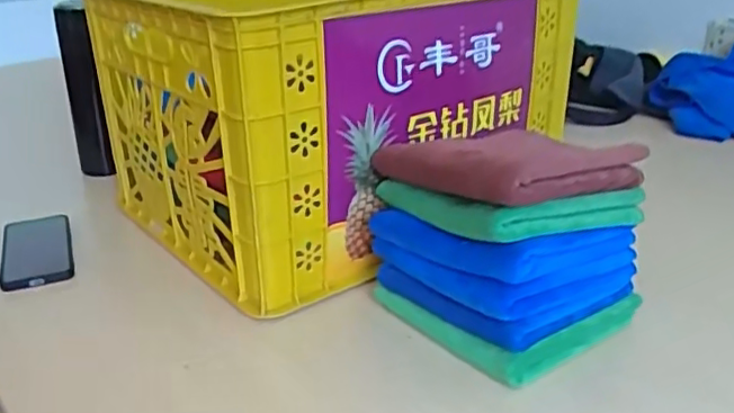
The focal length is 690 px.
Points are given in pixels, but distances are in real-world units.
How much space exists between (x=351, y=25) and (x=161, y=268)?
0.342m

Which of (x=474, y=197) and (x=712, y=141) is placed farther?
(x=712, y=141)

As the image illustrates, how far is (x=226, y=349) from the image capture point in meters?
0.642

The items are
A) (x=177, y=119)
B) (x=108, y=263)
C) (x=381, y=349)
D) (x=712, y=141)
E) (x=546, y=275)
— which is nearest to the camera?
(x=546, y=275)

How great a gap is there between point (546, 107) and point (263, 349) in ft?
1.582

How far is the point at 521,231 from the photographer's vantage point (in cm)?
55.3

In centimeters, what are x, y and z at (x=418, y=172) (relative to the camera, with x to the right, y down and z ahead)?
(4.7, -3.1, 64.1)

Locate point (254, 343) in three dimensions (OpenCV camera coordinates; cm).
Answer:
(-10.5, 12.8, 64.2)

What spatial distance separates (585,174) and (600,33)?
95.4cm

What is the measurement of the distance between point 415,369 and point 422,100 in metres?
0.274

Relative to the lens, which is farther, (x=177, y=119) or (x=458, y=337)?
(x=177, y=119)

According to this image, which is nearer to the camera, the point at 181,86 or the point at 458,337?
the point at 458,337

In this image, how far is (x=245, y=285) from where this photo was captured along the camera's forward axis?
0.673 metres

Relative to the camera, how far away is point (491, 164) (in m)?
0.563

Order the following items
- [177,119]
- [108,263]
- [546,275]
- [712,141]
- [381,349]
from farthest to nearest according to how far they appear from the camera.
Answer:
1. [712,141]
2. [108,263]
3. [177,119]
4. [381,349]
5. [546,275]

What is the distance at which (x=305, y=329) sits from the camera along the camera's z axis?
660 millimetres

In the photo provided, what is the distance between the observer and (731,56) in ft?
4.486

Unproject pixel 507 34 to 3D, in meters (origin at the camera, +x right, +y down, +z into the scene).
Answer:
(0.159, -0.196, 0.795)

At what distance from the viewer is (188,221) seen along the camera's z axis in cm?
76.3

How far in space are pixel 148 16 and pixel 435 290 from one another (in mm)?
393

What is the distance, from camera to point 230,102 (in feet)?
1.956

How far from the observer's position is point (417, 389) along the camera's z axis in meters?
0.593

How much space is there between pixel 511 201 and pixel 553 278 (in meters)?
0.087
